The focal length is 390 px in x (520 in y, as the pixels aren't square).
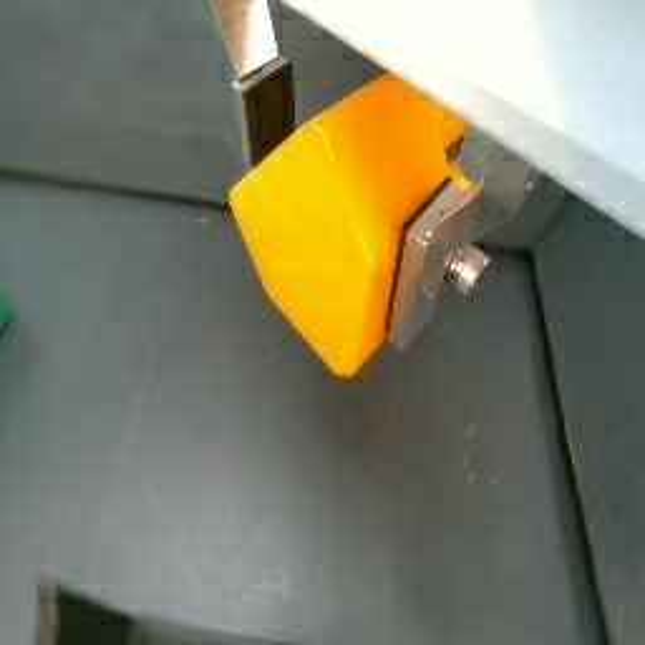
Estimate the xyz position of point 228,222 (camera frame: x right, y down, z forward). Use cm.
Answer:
(-6.7, -5.7, 30.0)

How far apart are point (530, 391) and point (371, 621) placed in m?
0.14

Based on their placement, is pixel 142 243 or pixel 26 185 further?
pixel 26 185

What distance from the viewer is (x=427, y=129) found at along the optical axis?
0.12 metres

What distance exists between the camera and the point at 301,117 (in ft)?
0.92

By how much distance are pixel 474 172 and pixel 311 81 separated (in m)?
0.20

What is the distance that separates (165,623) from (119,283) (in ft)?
0.55

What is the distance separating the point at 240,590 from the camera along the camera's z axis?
0.19 m

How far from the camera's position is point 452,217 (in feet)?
0.35

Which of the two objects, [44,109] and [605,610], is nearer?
[605,610]

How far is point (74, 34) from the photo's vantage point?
285 millimetres

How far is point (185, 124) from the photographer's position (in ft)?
0.95

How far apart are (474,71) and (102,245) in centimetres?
28.9

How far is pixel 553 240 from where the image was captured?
0.27m

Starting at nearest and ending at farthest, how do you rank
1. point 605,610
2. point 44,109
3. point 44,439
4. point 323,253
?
point 323,253 → point 605,610 → point 44,439 → point 44,109

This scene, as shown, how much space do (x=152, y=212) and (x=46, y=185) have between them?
93mm

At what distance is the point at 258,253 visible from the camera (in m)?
0.15

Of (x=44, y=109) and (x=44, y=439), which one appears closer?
(x=44, y=439)

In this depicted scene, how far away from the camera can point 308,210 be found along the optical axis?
123mm

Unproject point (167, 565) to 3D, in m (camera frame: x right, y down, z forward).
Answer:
(-0.074, 0.092, 0.196)

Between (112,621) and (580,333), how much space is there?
10.70 inches

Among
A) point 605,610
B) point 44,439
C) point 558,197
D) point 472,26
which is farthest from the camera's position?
point 558,197

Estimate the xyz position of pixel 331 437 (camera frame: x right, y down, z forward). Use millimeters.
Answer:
(9, 50, 228)
